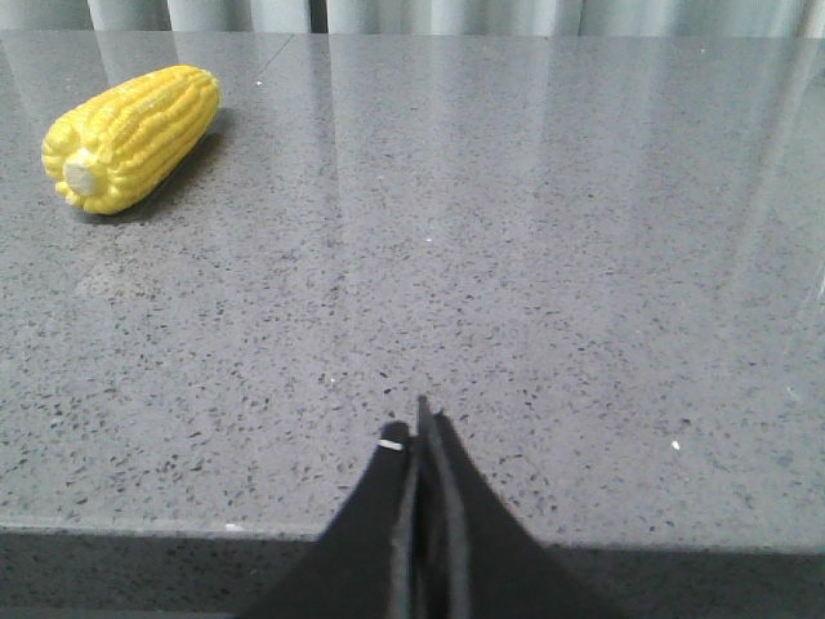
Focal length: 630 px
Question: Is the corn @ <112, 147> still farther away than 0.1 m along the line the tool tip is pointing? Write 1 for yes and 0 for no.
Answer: 1

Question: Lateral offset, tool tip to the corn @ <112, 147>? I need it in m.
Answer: left by 0.142

